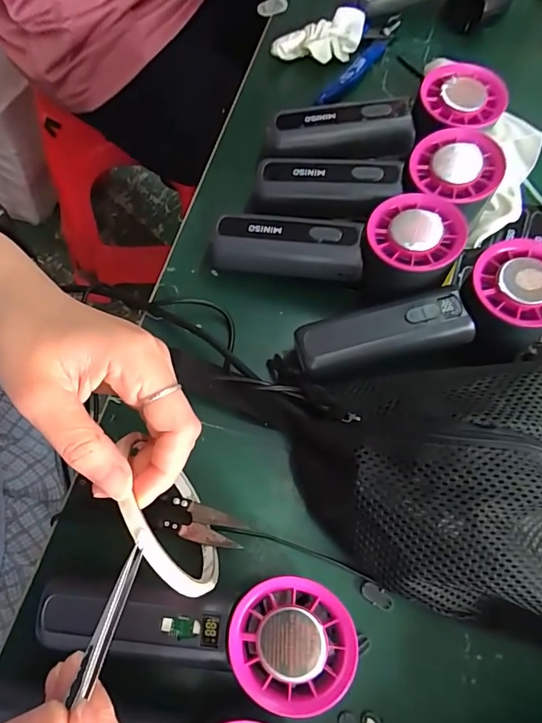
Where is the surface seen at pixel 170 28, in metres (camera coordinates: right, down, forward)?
(-0.135, -0.420, 0.638)

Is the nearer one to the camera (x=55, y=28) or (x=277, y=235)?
(x=277, y=235)

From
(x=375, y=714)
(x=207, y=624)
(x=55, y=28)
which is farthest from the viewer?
(x=55, y=28)

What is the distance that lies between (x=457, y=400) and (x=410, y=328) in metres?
0.057

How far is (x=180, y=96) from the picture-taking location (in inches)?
24.78

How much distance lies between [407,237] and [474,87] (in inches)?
5.30

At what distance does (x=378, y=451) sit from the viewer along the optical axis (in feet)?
0.779

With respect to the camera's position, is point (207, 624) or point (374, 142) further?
point (374, 142)

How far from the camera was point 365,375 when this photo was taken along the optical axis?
291 millimetres

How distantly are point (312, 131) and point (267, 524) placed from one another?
0.914 ft

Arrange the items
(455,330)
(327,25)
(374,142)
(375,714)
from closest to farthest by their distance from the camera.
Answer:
(375,714) → (455,330) → (374,142) → (327,25)

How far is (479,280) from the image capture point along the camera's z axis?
11.27 inches

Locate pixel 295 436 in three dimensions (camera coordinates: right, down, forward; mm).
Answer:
(14, 47, 271)

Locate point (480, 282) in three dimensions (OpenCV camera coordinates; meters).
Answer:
(0.120, -0.043, 0.287)

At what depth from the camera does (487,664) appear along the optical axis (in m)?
0.246

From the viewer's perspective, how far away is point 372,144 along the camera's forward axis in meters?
0.360

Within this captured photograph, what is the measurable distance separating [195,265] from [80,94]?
44.3 centimetres

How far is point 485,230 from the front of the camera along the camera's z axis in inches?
13.70

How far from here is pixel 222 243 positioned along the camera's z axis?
1.027ft

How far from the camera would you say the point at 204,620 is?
0.204m

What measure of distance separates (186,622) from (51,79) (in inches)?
26.39

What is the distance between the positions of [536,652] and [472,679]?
41mm

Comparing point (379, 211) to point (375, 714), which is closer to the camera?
point (375, 714)
